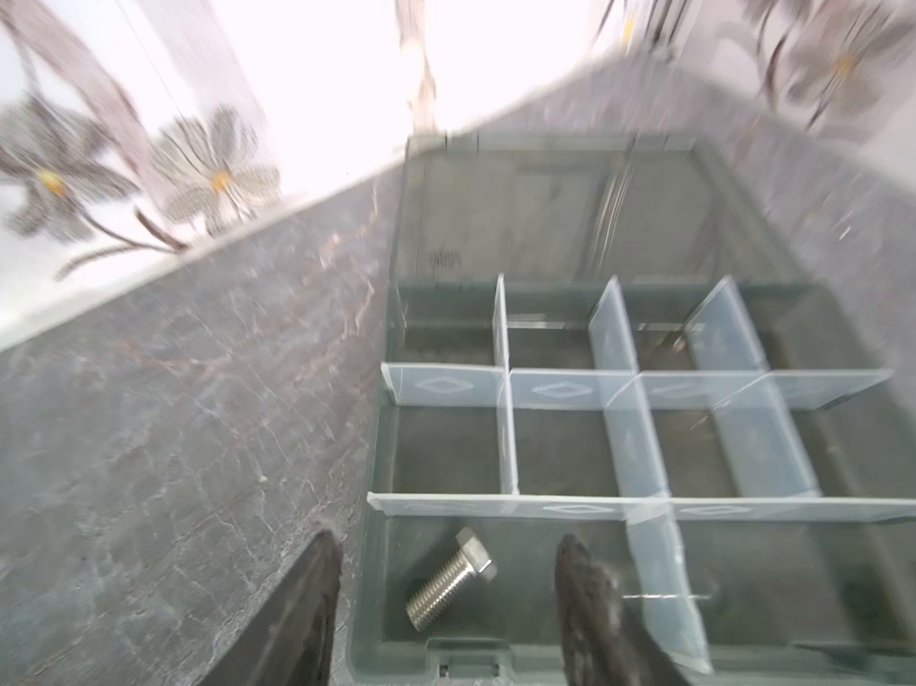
**Question:** From the fingertips, how far forward (along the gripper axis) is the silver screw?
**Answer:** 2.7 inches

**Question:** Looking at the image, how far left or right of the fingertips is the silver screw?
**Answer:** Right: 0.5 inches

